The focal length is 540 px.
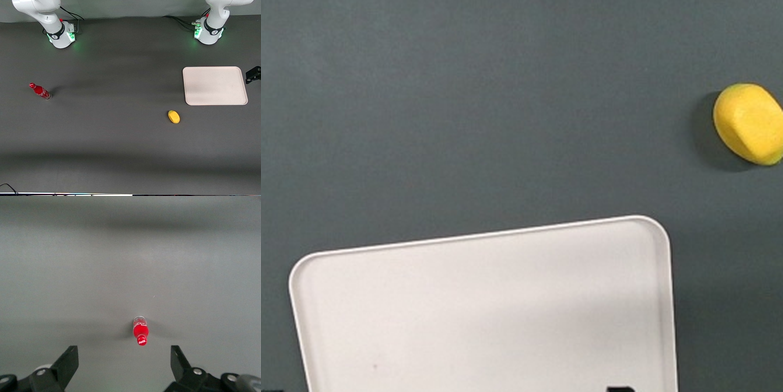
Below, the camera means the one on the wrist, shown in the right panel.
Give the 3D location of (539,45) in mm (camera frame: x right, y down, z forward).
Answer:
(16, -140, 515)

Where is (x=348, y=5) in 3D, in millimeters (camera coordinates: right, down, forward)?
(-160, -176, 496)

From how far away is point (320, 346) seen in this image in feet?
1.76

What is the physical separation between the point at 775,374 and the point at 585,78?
36.4cm

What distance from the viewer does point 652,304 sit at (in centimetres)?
55.5

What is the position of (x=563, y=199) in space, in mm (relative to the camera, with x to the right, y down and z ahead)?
(40, 4, 536)

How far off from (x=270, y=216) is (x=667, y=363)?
42.8cm

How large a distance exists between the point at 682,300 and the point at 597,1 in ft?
0.99

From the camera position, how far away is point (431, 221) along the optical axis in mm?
529

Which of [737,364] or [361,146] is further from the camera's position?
[737,364]

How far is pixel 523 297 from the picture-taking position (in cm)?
54.5

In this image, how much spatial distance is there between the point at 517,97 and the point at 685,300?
26.5cm

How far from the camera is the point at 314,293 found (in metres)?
0.53

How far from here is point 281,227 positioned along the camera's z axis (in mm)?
518

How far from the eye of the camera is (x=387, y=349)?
0.54 m

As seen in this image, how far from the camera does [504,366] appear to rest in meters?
0.55

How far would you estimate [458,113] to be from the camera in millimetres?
517

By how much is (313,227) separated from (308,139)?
0.09 m

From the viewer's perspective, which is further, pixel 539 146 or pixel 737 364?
pixel 737 364

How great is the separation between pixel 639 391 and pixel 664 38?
353 millimetres

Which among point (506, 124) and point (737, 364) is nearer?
point (506, 124)
